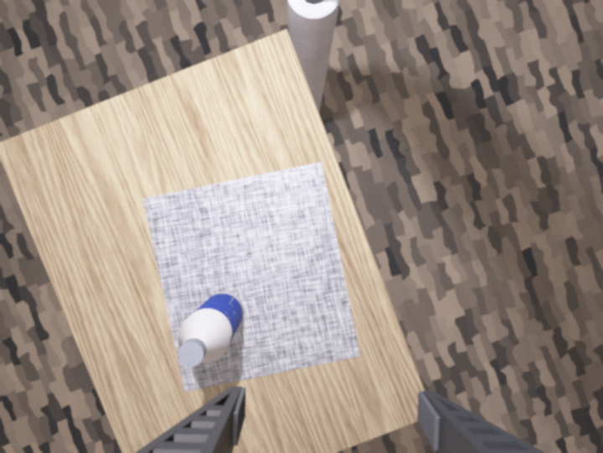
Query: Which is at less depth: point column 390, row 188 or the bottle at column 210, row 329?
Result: That would be the bottle at column 210, row 329.
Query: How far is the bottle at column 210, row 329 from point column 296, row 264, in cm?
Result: Estimated: 19.5 cm.
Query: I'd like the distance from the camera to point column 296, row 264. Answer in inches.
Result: It's 23.9 in away.
